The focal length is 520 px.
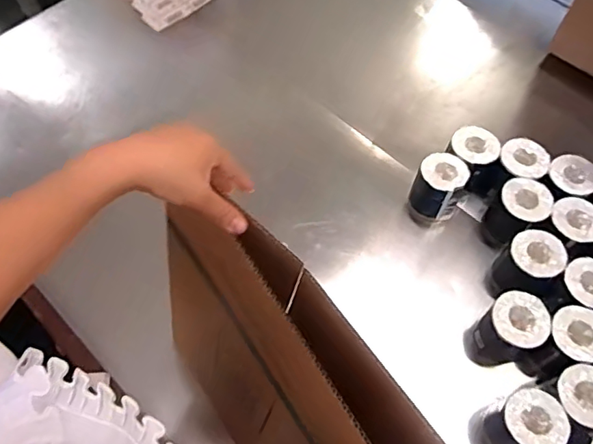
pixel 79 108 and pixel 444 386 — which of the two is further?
pixel 79 108

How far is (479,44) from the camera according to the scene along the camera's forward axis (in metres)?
1.392

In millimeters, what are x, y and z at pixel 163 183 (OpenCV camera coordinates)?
(-112, -33, 437)

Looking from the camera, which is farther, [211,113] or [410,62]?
[410,62]

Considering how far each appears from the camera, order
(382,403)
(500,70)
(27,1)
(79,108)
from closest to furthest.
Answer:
(382,403)
(79,108)
(500,70)
(27,1)

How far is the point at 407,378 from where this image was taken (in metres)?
1.070

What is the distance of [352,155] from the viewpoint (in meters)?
1.095

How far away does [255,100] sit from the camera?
3.934 ft

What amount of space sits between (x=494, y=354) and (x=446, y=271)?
0.190 metres

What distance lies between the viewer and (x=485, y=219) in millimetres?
1079

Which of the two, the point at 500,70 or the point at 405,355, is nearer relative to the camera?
the point at 405,355

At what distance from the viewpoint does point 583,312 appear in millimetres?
889

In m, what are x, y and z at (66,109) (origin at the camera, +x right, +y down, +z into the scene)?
(-0.521, -0.254, 1.160)

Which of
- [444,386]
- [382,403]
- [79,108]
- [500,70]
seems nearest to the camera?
[382,403]

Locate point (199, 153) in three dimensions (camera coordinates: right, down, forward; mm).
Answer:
(-86, -60, 456)

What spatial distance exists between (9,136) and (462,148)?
3.267 ft

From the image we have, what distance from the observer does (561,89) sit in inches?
49.39

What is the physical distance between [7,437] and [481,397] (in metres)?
0.987

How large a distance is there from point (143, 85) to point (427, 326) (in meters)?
0.819

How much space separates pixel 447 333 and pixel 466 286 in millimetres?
101

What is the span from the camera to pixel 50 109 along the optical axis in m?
1.161

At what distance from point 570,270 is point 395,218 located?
33.0cm

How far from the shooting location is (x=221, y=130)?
1155 mm
